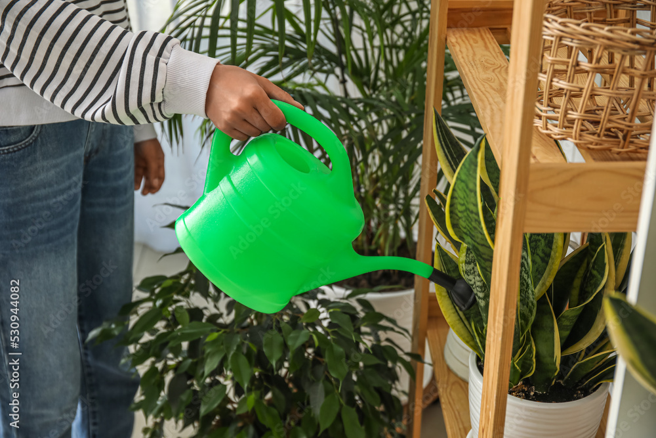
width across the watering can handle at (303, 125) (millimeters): 159
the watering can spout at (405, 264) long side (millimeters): 173
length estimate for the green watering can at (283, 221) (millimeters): 326
